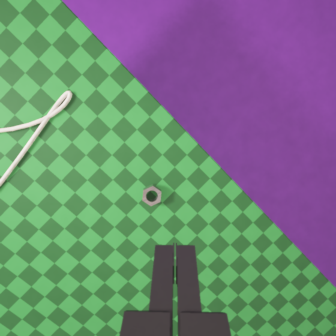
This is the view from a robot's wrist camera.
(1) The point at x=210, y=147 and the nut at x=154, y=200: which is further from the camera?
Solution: The point at x=210, y=147
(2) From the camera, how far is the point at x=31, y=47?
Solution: 32.9 cm
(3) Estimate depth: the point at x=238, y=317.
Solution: 43.0 cm
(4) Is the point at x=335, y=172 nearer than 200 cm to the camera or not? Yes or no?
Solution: Yes
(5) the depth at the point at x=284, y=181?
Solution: 106.3 cm
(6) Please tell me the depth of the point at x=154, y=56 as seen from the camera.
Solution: 92.8 cm
